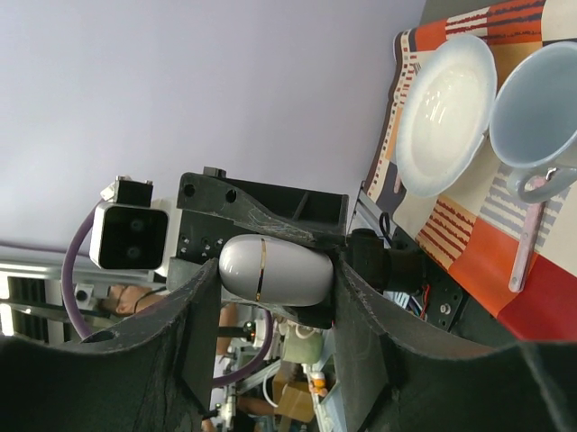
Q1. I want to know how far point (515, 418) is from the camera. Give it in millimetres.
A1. 37 millimeters

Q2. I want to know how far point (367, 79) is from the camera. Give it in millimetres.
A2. 703 millimeters

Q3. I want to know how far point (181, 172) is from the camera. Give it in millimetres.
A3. 724 millimeters

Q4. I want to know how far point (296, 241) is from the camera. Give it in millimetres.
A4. 139 millimeters

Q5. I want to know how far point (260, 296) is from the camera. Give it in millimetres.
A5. 127 millimeters

